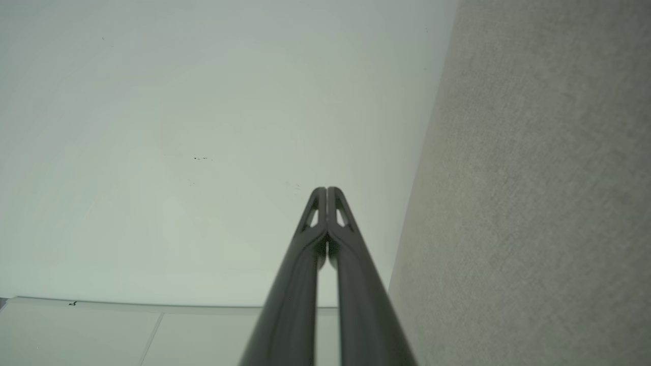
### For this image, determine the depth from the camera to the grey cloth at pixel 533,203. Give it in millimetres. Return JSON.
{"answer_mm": 161}

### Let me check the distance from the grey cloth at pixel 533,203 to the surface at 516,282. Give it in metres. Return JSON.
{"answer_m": 0.060}

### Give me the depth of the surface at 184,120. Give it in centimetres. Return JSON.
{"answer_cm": 54.4}

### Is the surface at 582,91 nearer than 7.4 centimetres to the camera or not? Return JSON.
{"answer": false}

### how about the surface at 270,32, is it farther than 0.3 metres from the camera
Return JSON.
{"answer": true}

